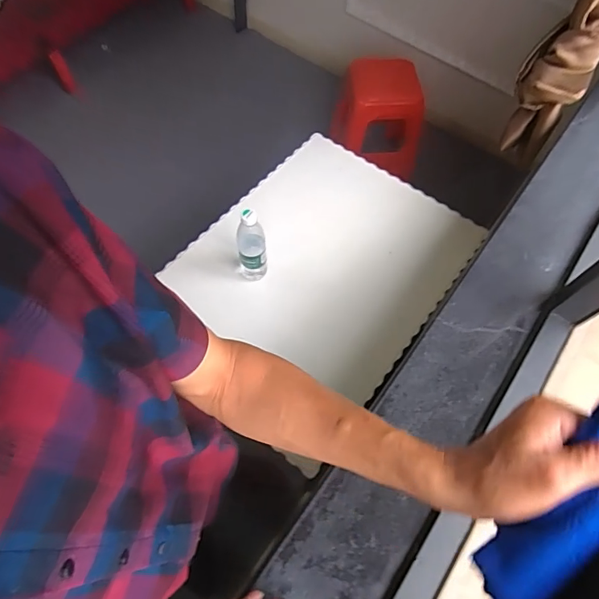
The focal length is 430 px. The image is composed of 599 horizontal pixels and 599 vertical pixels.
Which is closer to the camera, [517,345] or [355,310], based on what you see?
[517,345]

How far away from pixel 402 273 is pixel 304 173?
1.300ft

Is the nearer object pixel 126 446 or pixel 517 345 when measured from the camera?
pixel 126 446

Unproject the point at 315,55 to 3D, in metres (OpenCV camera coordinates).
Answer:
(0.095, -1.424, 2.486)

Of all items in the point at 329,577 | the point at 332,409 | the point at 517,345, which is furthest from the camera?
the point at 517,345

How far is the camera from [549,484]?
0.843ft

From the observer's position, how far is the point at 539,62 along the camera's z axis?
36.24 inches

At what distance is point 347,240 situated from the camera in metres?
1.18

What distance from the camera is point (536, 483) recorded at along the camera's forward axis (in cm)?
25.9

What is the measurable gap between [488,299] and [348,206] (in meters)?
0.57

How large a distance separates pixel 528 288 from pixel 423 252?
1.386ft

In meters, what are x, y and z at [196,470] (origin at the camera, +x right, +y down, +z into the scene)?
(-0.120, 0.199, 0.496)

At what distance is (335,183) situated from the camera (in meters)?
1.21

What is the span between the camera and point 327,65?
2.47 m

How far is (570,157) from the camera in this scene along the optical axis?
86.4cm

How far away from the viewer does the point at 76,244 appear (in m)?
0.26

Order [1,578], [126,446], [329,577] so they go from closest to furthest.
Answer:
[1,578] → [126,446] → [329,577]

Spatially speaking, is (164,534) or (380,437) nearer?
(380,437)

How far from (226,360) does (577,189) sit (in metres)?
0.78

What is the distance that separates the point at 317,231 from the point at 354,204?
0.13 m

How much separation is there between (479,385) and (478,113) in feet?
5.34

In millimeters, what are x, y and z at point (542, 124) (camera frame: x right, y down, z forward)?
(568, -408, 996)

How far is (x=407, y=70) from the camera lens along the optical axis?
158.7 cm
